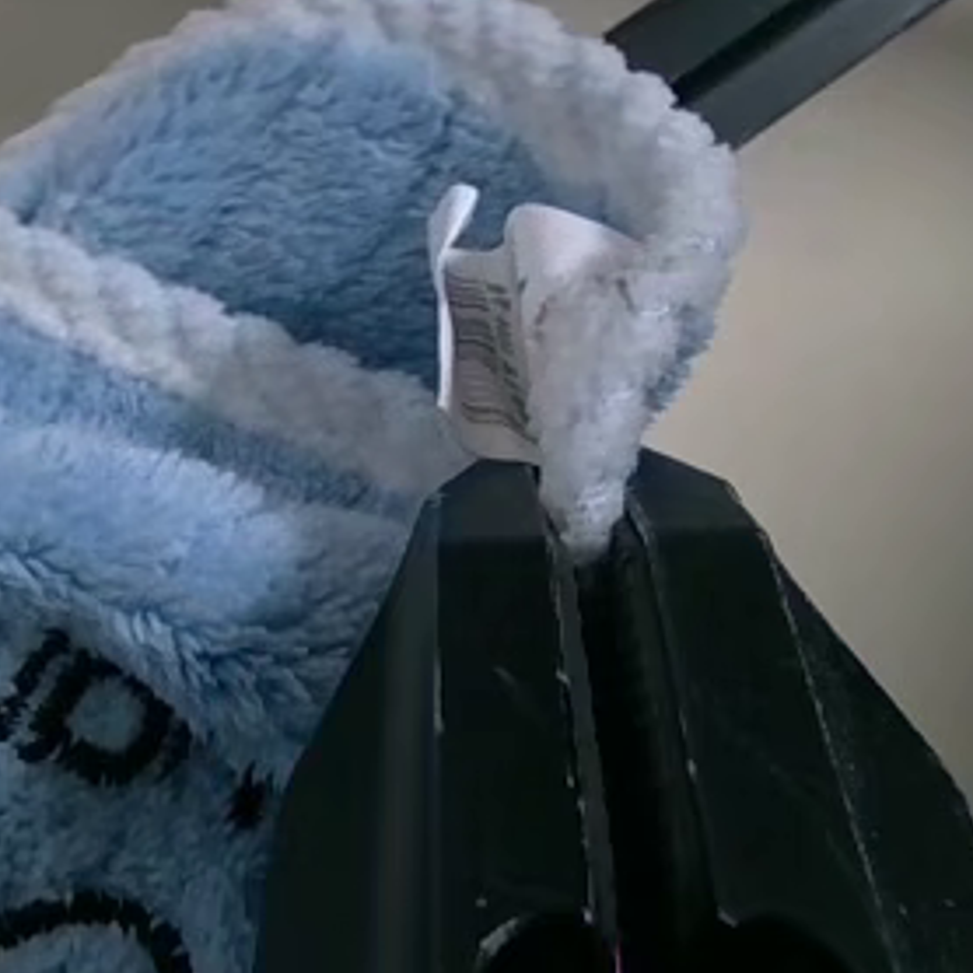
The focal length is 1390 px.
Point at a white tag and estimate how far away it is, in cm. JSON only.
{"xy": [491, 295], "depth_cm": 9.9}
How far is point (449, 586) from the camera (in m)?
0.072
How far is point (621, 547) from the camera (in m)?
0.078
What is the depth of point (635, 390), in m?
0.089
